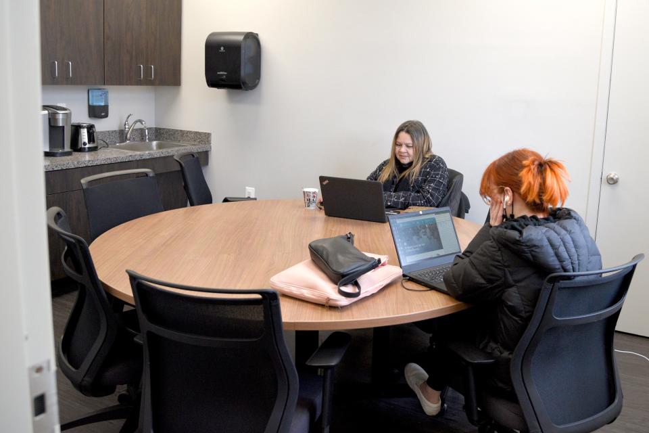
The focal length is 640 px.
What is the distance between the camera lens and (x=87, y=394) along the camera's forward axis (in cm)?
217

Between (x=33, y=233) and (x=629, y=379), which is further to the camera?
(x=629, y=379)

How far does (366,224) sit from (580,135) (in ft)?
5.20

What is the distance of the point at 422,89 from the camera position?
14.1 feet

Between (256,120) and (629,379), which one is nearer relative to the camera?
(629,379)

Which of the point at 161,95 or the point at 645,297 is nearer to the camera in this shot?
the point at 645,297

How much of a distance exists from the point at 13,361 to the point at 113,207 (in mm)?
2361

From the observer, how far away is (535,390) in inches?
76.6

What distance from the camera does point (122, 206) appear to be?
10.1 ft

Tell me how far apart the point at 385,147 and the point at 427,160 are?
2.59ft

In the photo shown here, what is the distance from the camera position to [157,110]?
5566 millimetres

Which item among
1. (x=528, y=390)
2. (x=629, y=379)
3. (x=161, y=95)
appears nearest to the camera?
(x=528, y=390)

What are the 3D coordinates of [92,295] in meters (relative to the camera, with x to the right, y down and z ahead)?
(-0.78, 0.27, 2.13)

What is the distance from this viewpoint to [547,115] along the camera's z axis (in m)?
3.89

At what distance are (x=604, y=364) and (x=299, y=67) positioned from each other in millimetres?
3315

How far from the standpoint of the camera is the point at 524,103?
3.95 metres

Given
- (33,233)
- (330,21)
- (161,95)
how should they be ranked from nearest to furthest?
(33,233)
(330,21)
(161,95)

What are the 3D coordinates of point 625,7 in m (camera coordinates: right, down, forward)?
(1.67, -1.17, 3.56)

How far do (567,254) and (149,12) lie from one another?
4.00 meters

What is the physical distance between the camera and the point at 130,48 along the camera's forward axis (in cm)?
481

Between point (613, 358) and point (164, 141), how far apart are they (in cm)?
420

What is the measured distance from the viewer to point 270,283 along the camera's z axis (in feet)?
7.11

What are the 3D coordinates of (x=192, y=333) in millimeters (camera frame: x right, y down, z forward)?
(-352, 313, 1701)
